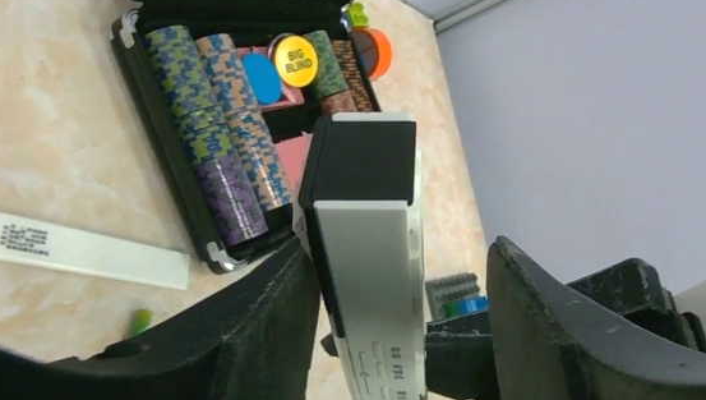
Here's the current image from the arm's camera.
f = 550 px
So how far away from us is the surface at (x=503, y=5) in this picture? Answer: Approx. 937 mm
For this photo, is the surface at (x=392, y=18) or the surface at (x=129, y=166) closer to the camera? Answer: The surface at (x=129, y=166)
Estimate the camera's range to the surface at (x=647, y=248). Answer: Approx. 781 mm
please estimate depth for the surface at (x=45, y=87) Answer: Approx. 385 mm
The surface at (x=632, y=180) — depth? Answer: Approx. 797 mm
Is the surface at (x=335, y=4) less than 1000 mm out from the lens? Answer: Yep
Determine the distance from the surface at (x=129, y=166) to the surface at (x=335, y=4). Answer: Approx. 319 mm
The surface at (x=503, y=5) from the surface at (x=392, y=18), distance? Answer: Approx. 238 mm
